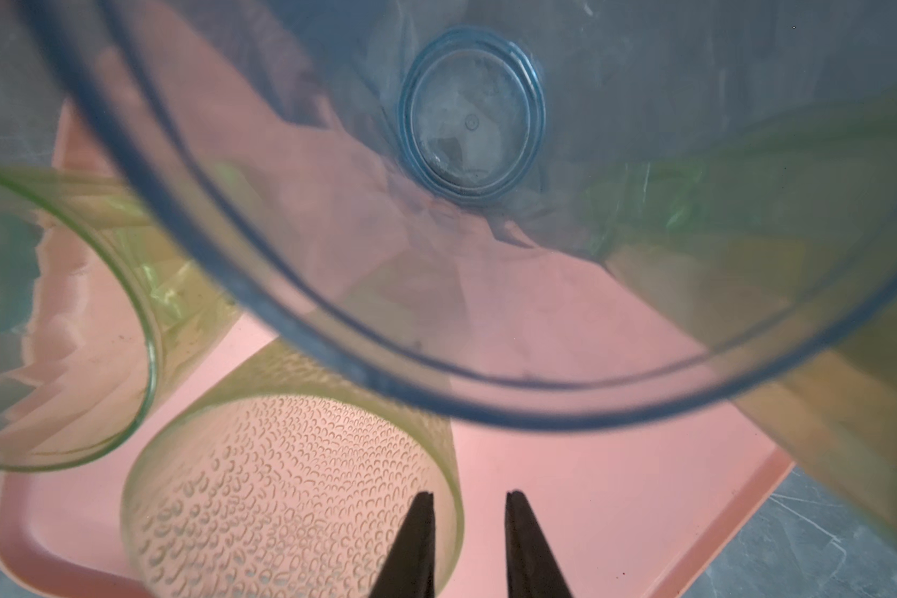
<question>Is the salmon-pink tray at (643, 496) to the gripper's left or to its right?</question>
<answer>Right</answer>
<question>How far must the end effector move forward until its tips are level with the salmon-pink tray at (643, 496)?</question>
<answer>9 centimeters</answer>
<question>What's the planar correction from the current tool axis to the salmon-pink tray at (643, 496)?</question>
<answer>Right by 10 centimeters; down by 11 centimeters</answer>
